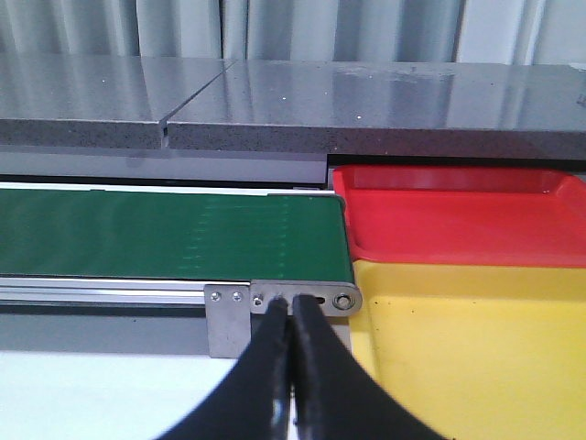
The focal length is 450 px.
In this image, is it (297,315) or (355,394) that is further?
(297,315)

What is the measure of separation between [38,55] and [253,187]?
2.813ft

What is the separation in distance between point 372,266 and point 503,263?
118mm

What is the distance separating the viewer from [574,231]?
537 millimetres

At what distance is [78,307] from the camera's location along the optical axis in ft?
1.313

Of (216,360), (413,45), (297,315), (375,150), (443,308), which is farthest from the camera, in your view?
(413,45)

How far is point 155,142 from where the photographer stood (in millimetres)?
619

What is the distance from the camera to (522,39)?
1120mm

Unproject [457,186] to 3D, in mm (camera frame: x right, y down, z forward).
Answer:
(233, -32, 630)

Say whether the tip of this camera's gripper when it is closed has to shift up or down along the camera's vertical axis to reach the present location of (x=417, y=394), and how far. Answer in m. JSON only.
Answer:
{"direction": "down", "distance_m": 0.099}

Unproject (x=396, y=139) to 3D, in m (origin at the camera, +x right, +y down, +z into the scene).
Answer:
(0.142, -0.092, 0.599)

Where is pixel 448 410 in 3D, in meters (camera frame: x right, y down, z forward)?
(0.108, 0.137, 0.310)

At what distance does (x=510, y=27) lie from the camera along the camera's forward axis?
3.658 ft

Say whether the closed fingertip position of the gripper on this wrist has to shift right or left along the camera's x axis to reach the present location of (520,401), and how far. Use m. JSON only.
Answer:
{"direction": "right", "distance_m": 0.157}

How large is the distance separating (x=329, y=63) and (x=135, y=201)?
0.786 meters

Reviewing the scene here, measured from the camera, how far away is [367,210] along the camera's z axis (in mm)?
581

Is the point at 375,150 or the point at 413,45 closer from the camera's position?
the point at 375,150

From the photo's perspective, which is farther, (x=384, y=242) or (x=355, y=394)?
(x=384, y=242)

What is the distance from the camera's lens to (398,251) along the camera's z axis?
0.492 metres

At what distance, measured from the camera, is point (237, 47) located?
1246mm

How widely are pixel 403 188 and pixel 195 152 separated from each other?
0.977 ft

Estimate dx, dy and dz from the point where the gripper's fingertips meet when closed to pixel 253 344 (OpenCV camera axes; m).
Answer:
(-0.010, -0.005, -0.028)

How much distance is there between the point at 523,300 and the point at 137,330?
1.126 ft

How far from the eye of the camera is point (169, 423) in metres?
0.302

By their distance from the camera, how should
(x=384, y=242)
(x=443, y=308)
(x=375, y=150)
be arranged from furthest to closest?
(x=375, y=150), (x=384, y=242), (x=443, y=308)

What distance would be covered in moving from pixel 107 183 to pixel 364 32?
0.842 meters

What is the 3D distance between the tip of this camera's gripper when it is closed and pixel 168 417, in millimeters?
235
